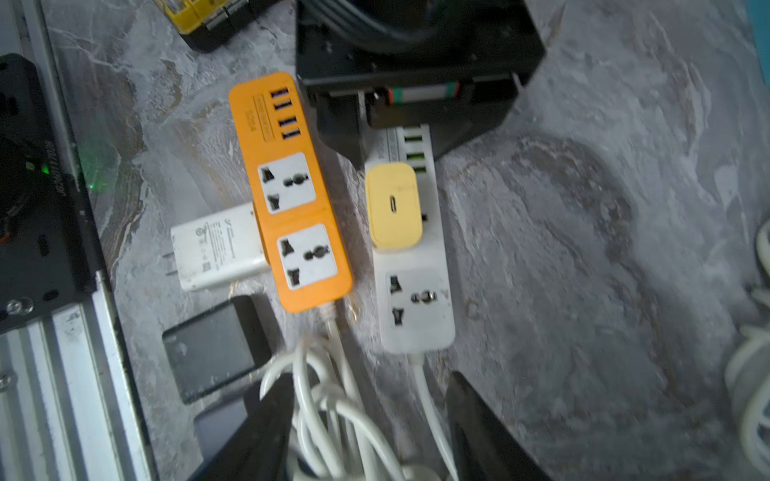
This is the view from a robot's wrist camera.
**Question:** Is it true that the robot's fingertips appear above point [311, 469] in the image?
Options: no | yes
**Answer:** yes

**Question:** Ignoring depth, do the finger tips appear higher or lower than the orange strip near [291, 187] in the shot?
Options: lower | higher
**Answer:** lower

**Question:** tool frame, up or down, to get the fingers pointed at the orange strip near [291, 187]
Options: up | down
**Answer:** up

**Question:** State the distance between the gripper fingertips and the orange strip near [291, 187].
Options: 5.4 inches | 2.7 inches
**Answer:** 5.4 inches

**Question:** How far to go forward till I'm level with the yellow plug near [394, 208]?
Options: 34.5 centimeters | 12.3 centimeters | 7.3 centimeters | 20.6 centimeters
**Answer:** 7.3 centimeters

